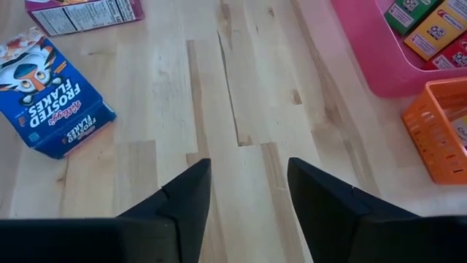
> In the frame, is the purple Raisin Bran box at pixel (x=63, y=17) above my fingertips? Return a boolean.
True.
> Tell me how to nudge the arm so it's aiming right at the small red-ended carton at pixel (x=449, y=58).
26.2 centimeters to the right and 3.5 centimeters up in the gripper's frame.
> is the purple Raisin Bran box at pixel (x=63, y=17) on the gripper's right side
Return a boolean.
False
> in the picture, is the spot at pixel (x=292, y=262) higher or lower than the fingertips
The spot at pixel (x=292, y=262) is lower in the picture.
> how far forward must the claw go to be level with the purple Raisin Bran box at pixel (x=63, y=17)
Looks like 21.0 centimeters.
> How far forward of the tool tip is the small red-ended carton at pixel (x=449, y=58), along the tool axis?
The small red-ended carton at pixel (x=449, y=58) is 21.2 centimeters ahead.
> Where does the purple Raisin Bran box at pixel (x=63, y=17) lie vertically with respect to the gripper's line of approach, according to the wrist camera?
Around 8.2 centimeters up, I think.
